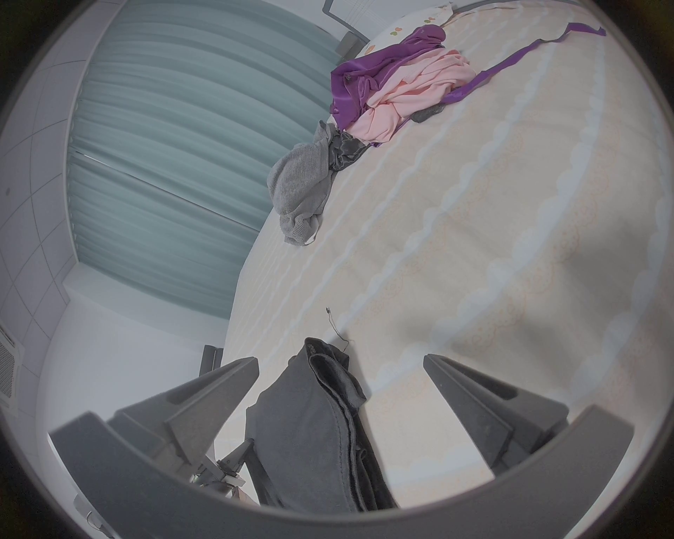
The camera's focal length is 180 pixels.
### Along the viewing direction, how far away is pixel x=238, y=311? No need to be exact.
0.88 m

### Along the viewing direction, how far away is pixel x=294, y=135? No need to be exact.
1.17 m

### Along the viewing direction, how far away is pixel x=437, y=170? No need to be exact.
0.16 m

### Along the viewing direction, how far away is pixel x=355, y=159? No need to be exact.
0.33 m

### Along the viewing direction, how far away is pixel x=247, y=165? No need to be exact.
1.23 m

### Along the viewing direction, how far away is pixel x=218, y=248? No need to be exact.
1.67 m

